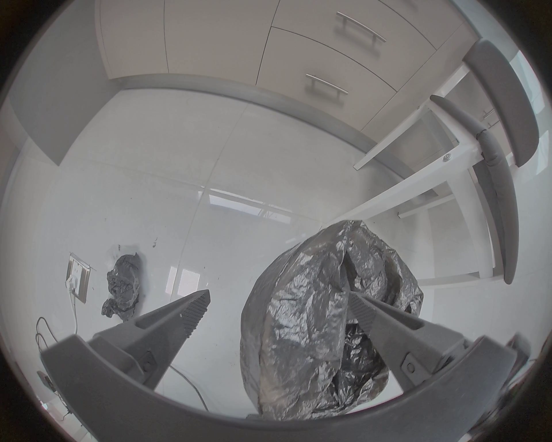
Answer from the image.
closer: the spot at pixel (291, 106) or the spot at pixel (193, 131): the spot at pixel (193, 131)
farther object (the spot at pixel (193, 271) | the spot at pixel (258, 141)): the spot at pixel (258, 141)
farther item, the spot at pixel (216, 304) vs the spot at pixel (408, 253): the spot at pixel (408, 253)
